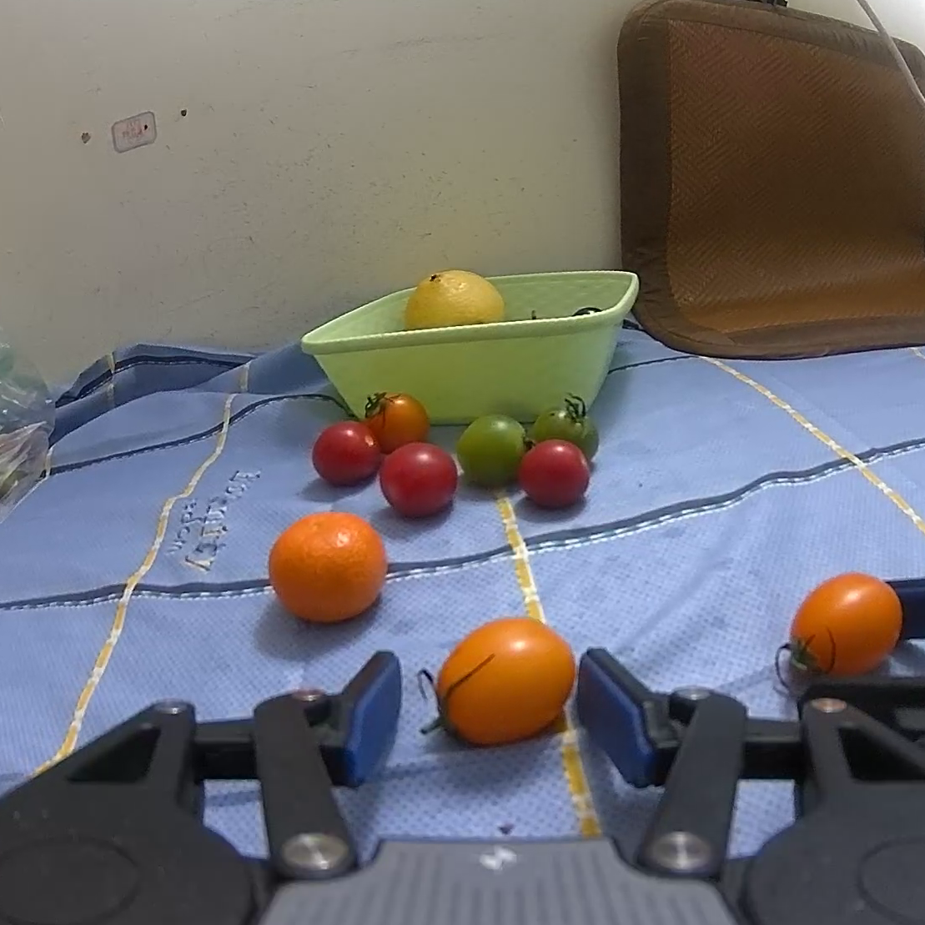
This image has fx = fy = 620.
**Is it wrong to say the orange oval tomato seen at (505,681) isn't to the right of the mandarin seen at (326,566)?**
Yes

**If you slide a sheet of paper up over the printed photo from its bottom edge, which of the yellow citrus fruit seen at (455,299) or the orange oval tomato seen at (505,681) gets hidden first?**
The orange oval tomato

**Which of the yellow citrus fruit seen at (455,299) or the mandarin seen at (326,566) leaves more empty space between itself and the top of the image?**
The mandarin

